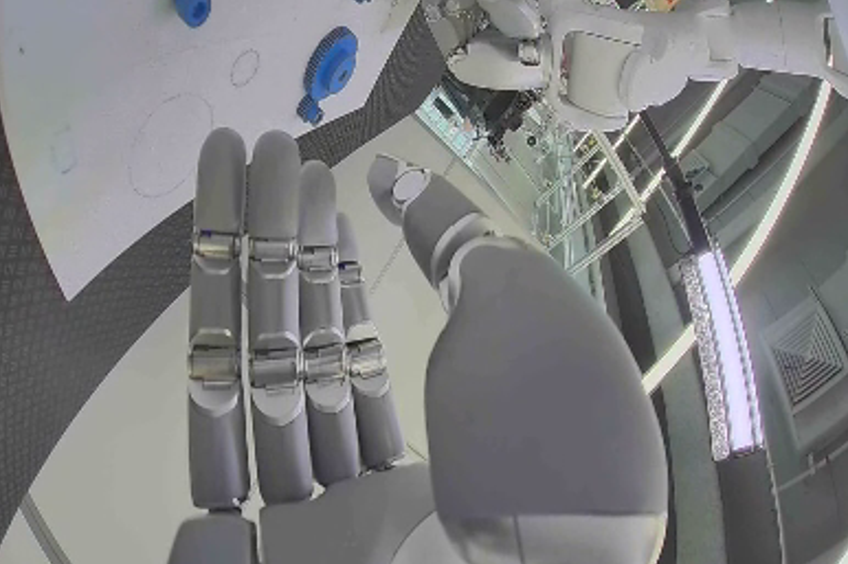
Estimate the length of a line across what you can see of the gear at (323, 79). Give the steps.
Physical size ≈ 8.1 cm
Edges: (302, 118), (351, 32)
Size in the image = √((351 − 302)² + (118 − 32)²) = 99 px
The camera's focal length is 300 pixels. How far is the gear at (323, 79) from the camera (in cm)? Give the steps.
Distance from the camera = focal length × physical size / size in the image = 300 × 8.1 / 99 = 24.5 cm
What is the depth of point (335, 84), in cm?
25.3
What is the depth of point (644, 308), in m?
2.406
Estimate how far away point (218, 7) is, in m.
0.110
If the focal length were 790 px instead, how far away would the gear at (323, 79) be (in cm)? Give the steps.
Distance from the camera = focal length × physical size / size in the image = 790 × 8.1 / 99 = 64.6 cm
